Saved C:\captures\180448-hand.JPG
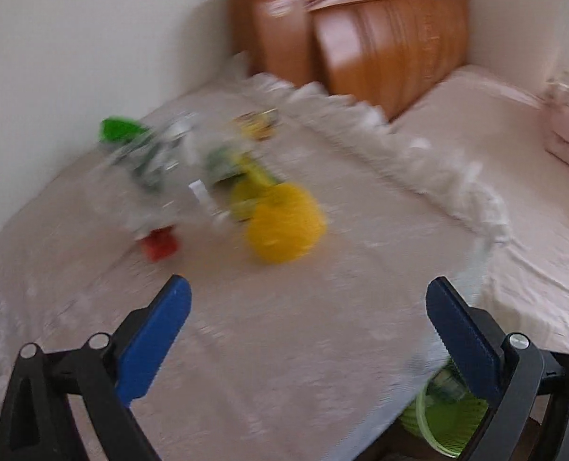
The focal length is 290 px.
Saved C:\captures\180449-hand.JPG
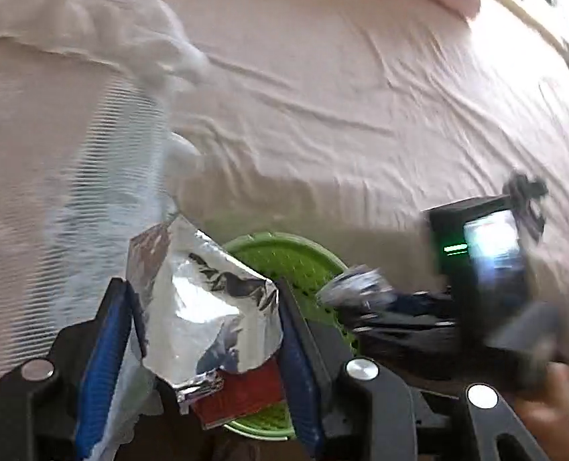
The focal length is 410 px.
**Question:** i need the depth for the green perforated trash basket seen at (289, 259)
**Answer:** I'd estimate 0.596 m.

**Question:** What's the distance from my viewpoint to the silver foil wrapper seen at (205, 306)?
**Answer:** 0.107 m, roughly.

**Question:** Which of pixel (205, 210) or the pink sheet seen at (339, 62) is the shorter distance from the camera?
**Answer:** Pixel (205, 210) is in front.

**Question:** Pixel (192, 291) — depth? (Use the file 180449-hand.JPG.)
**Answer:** Roughly 0.109 m.

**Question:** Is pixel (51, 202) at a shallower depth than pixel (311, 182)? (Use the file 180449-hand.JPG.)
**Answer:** Yes.

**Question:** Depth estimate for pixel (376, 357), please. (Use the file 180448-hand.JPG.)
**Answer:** It's roughly 0.232 m from the lens.

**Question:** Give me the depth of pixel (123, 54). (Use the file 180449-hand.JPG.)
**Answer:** It's roughly 0.231 m from the lens.

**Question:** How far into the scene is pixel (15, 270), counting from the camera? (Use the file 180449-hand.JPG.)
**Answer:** 0.164 m from the camera.

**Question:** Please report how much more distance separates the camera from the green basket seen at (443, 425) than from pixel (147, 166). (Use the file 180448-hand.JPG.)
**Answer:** The green basket seen at (443, 425) is 0.242 m farther back.

